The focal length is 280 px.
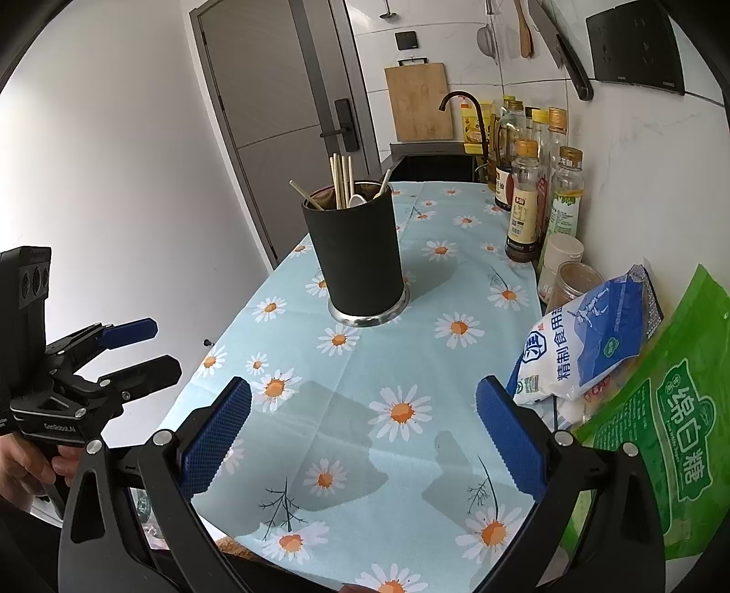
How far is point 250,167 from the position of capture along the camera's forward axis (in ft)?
4.794

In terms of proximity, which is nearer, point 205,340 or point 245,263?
point 205,340

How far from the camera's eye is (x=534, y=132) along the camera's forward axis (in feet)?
1.215

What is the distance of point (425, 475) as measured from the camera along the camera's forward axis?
213mm

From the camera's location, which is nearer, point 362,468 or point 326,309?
point 362,468

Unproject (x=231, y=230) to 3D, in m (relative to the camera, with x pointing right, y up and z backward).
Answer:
(-0.839, 0.470, -1.624)

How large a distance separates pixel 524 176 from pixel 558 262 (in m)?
0.145

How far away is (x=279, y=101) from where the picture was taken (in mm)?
1134

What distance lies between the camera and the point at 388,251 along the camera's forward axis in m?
0.327

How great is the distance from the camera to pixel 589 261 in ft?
0.924

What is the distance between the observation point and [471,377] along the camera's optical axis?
11.06 inches

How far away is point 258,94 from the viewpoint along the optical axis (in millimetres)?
1116

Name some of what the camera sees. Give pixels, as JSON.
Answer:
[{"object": "green sugar bag", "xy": [661, 438]}]

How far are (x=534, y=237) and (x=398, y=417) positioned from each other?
34.1 centimetres

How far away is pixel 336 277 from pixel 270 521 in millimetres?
285

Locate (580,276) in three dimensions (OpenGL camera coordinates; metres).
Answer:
(0.246, 0.030, -0.243)

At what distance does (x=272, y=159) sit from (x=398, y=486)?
1634 millimetres

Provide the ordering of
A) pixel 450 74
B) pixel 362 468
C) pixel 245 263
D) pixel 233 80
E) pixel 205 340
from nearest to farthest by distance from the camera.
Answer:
pixel 362 468 → pixel 450 74 → pixel 233 80 → pixel 205 340 → pixel 245 263
